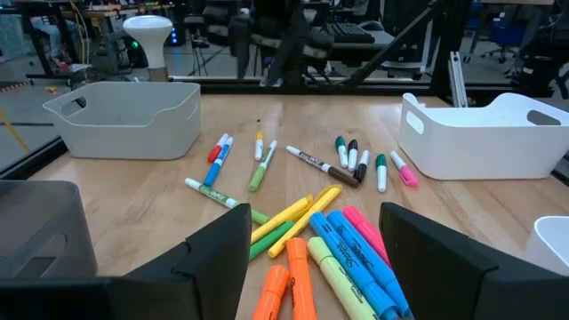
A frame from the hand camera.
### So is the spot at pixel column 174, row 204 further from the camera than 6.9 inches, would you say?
yep

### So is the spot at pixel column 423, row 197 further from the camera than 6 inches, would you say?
yep

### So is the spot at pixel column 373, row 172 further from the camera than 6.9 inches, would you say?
yep

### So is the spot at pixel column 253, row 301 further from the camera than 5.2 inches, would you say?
yep

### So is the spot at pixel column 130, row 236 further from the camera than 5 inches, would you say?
yep

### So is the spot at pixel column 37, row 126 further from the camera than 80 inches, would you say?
yep

